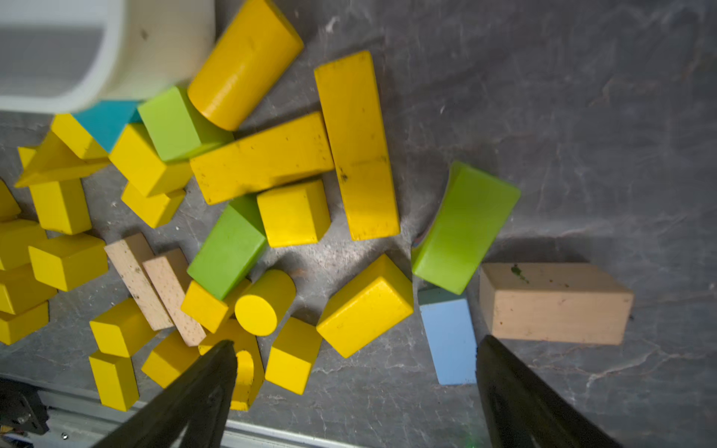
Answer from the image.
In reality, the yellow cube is 1.2 inches wide.
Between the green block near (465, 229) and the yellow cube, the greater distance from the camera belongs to the yellow cube.
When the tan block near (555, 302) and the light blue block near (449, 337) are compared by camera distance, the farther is the light blue block.
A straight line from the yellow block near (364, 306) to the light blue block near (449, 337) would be 2.4 inches long.
